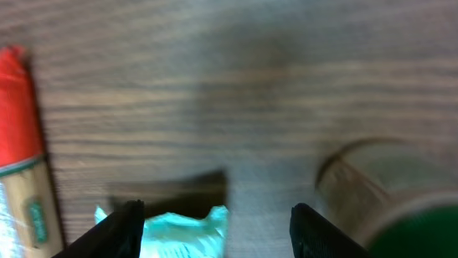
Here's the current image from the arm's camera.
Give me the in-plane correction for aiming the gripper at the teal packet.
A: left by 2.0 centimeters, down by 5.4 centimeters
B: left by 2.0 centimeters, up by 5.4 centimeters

A

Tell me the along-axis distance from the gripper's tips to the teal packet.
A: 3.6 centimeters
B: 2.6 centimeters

A

